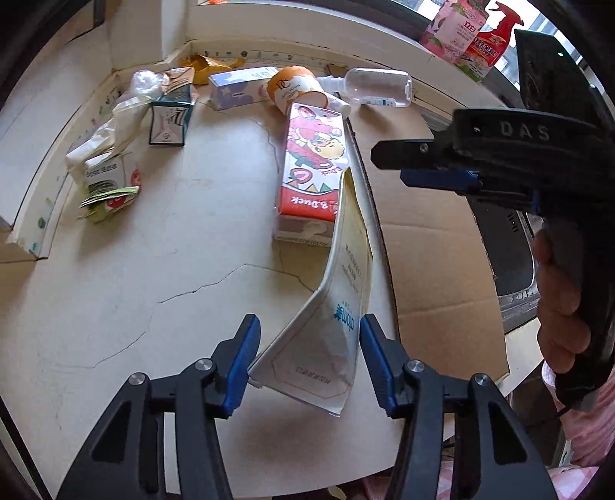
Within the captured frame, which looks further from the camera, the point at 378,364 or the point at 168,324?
the point at 168,324

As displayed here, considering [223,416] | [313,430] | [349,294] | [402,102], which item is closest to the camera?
[223,416]

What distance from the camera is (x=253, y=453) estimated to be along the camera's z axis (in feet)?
0.390

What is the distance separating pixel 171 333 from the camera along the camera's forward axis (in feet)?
0.447

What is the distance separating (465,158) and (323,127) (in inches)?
5.64

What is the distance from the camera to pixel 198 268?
6.17 inches

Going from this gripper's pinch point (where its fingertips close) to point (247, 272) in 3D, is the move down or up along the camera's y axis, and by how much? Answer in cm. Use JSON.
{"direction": "up", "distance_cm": 2.6}

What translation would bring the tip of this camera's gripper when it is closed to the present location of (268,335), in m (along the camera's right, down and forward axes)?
(-0.025, 0.016, 0.022)

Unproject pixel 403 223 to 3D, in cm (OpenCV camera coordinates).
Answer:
(9.1, -3.5, 20.8)

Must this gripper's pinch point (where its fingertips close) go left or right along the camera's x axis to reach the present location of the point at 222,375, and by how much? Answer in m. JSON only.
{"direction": "left", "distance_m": 0.030}

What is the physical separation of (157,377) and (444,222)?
11.74 inches

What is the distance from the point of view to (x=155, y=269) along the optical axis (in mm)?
148

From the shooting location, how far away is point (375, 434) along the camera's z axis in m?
0.141

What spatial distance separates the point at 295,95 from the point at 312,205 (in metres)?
0.138

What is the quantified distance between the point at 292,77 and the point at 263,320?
0.781 ft

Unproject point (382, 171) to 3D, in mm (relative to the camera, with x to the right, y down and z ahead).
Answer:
(80, -94, 228)

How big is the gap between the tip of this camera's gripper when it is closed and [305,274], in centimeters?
5.1

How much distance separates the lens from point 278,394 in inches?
5.49

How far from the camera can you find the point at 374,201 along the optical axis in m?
0.209

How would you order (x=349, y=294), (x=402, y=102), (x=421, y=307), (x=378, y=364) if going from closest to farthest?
(x=378, y=364) < (x=349, y=294) < (x=421, y=307) < (x=402, y=102)

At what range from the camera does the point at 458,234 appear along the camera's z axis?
0.747ft

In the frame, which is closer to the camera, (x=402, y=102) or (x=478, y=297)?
(x=478, y=297)

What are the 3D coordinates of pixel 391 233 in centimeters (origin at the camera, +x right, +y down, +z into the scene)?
(7.6, -2.4, 20.0)

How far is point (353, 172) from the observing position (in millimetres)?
226

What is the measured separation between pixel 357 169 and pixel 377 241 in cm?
8.2

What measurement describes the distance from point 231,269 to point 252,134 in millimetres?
146

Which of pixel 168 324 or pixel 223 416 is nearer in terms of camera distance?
pixel 223 416
